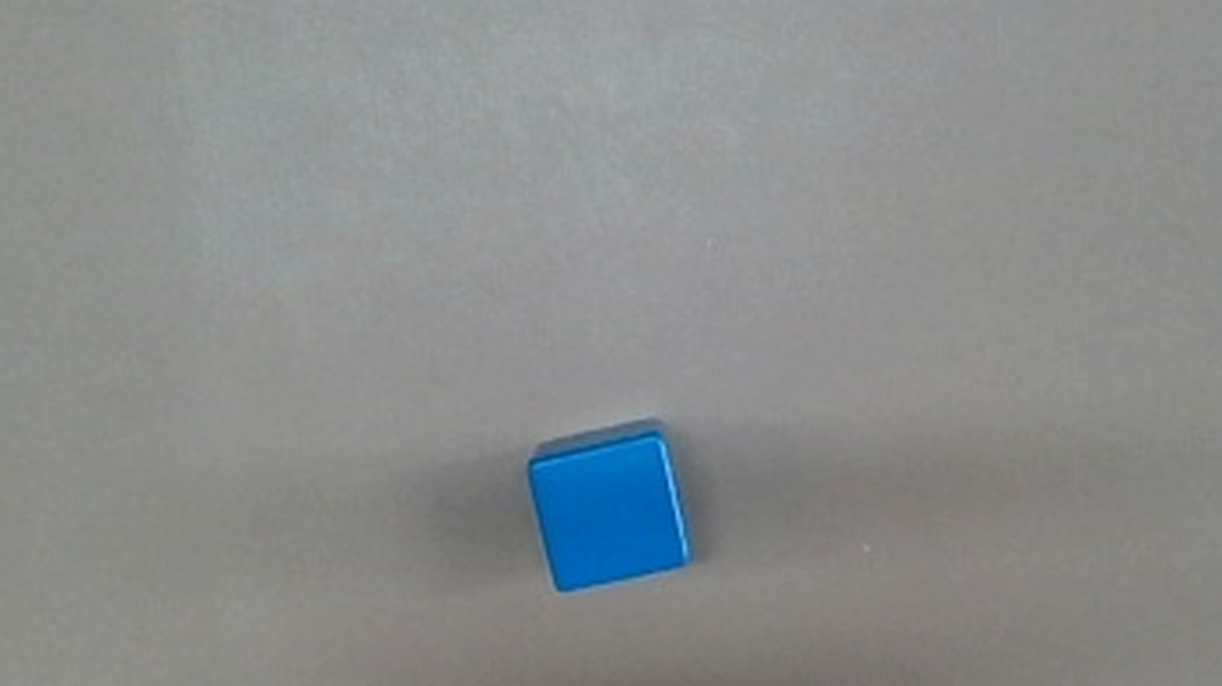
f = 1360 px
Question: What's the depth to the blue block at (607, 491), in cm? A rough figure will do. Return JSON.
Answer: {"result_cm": 48}

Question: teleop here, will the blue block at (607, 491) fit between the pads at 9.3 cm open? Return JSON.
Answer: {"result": true}

